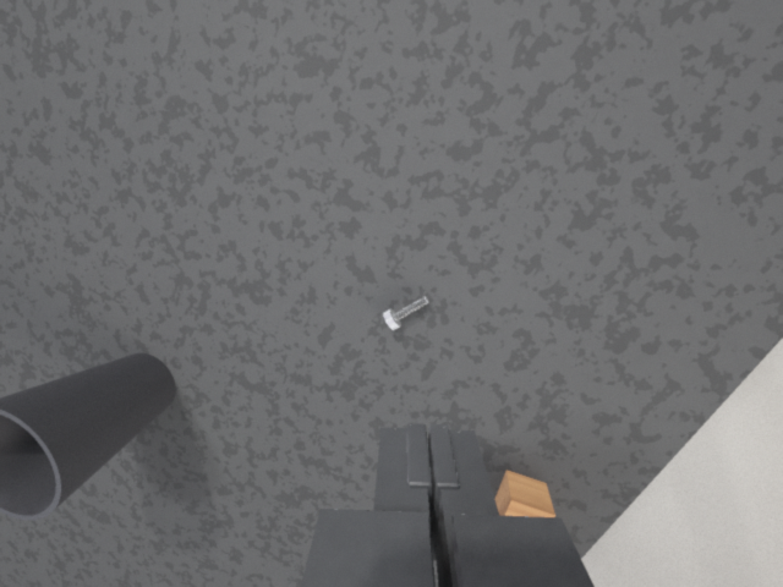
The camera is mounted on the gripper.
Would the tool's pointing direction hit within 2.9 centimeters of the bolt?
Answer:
yes
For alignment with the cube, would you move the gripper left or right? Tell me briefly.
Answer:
Right, I think.
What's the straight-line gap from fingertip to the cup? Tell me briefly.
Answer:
Approximately 19.2 centimeters.
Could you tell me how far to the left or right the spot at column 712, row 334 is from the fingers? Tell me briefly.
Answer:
Something like 15.6 centimeters to the right.
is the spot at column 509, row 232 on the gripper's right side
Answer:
yes
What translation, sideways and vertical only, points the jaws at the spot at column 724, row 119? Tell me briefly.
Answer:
The offset is 14.1 centimeters to the right and 11.3 centimeters up.
